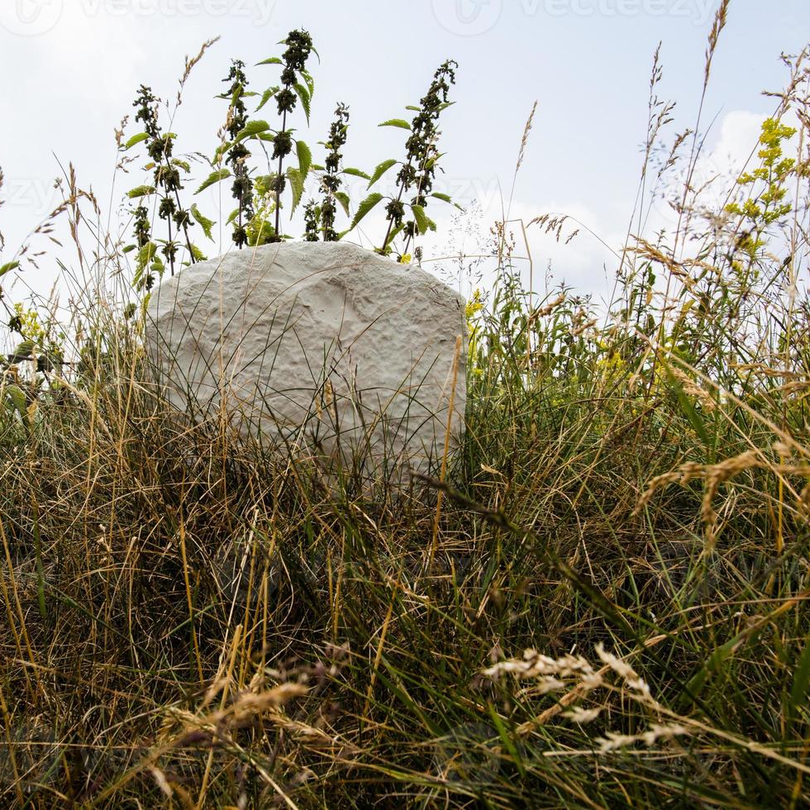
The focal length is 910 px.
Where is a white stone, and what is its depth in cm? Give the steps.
Pixel: (318, 353)
Edges: (148, 309), (464, 389)
Size in pixels = sqrt((464 - 148)^2 + (389 - 309)^2) = 326 px
Physical size: about 49.0 cm
Depth = focal length * physical size / size in pixels = 910 * 49.0 / 326 = 136.8 cm
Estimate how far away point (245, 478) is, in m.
1.193
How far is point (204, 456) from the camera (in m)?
1.203
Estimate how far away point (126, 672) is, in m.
0.976
